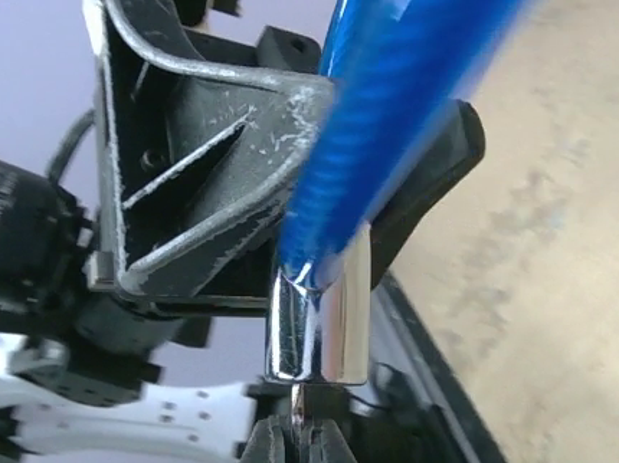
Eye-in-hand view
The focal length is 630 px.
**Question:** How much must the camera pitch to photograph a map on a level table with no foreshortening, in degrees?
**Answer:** 74 deg

